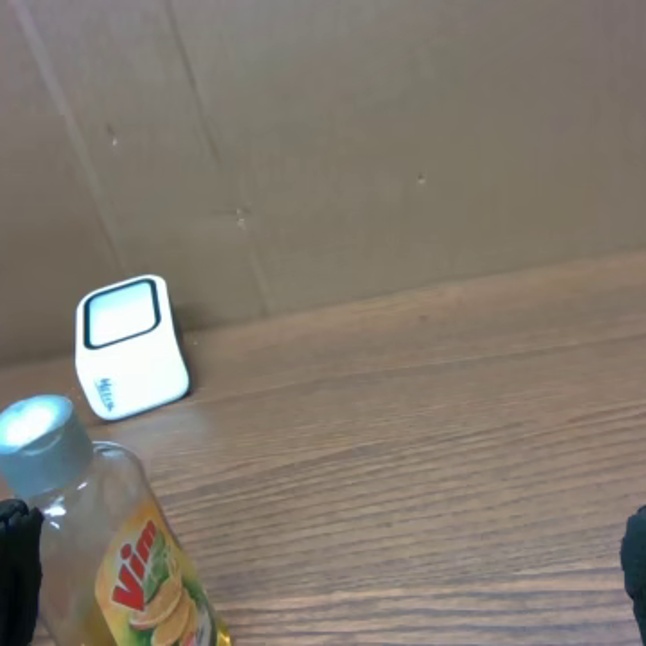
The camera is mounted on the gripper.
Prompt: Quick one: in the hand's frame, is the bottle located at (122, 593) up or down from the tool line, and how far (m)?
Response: down by 0.115

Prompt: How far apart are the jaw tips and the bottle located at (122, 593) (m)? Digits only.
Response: 0.167

